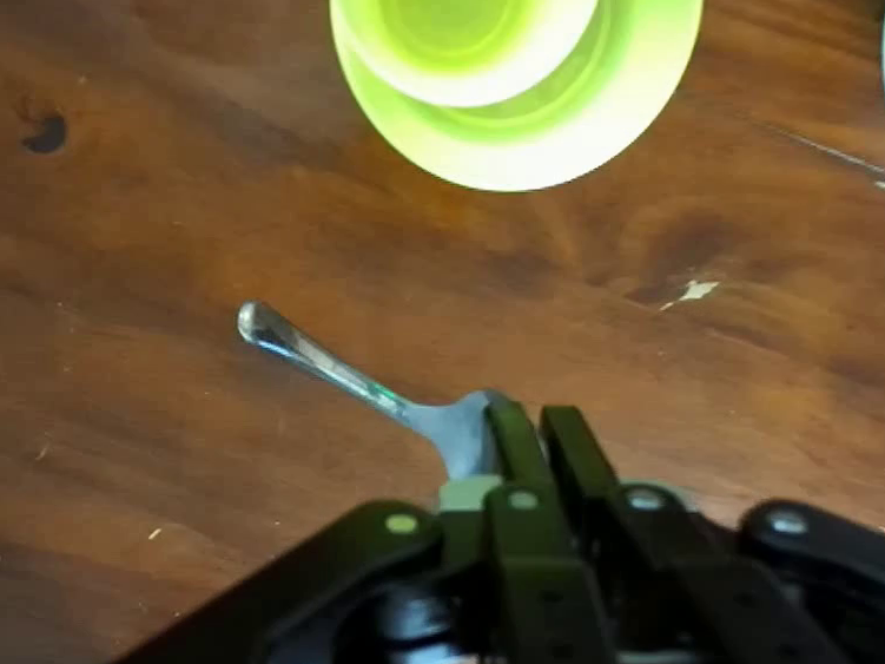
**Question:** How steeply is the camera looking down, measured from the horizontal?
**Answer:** Around 74 deg

